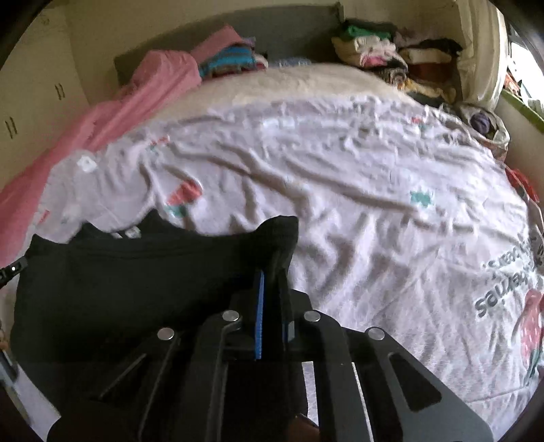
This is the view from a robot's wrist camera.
[request] I want to know how far the wrinkled white printed sheet near <340, 177> is from the camera. Roughly is fine.
[reply] Roughly 9 in
[request] Of point <164, 157> and point <136, 330>, which sits deeper in the scene?
[reply] Point <164, 157>
[request] Checking: how far is the black garment near <136, 272> from my camera right now? Roughly is fine.
[reply] Roughly 6 in
[request] Range to point <244, 128>? Roughly is fine.
[reply] Roughly 14 in
[request] how much further back is point <226, 50> compared to point <161, 302>
Roughly is fine.
[reply] Roughly 36 in
